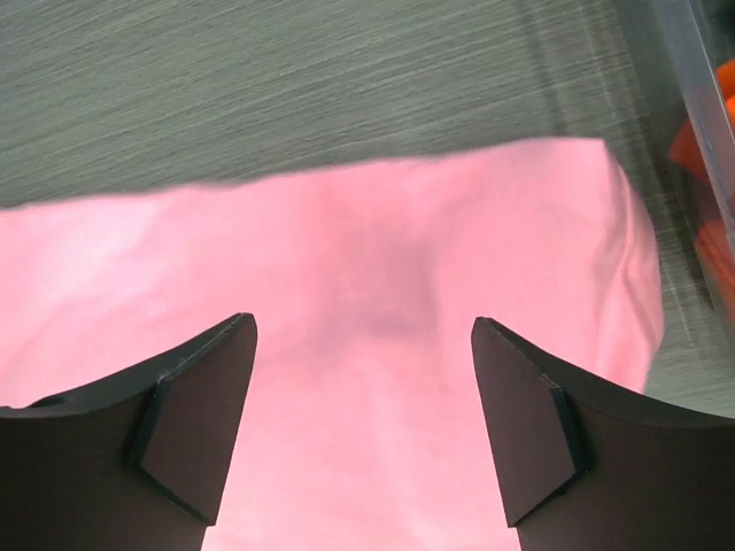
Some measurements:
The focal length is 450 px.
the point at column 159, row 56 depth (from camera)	12 inches.
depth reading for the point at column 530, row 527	4 inches.
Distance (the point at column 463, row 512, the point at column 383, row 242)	7 inches.
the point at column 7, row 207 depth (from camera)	13 inches.
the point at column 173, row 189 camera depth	12 inches.
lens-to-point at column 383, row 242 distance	11 inches.
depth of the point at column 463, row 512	11 inches.
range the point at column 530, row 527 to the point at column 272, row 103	11 inches.
